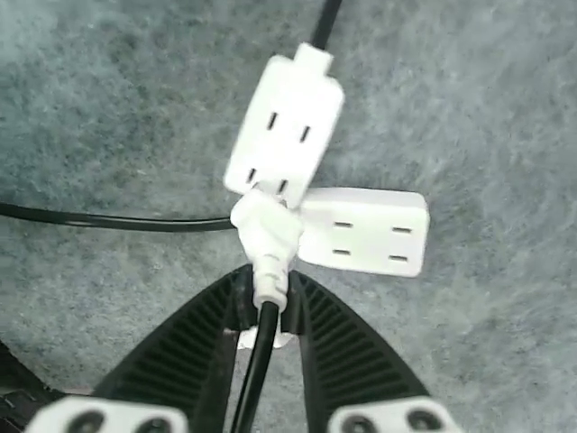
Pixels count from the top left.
The picture puts the corded outlet block at (284,126) at a depth of 13.9 centimetres.
The picture puts the point at (242,133) at a depth of 14.1 centimetres.
The picture puts the point at (21,248) at a depth of 18.9 centimetres.
The picture puts the point at (87,116) at a depth of 15.9 centimetres.
The picture puts the point at (38,196) at a depth of 17.6 centimetres.
The picture puts the point at (323,394) at a depth of 8.4 centimetres.
Of the point at (559,301) and the point at (26,15), the one with the larger depth is the point at (559,301).
The distance of the point at (87,116) from the corded outlet block at (284,126) is about 8.0 centimetres.
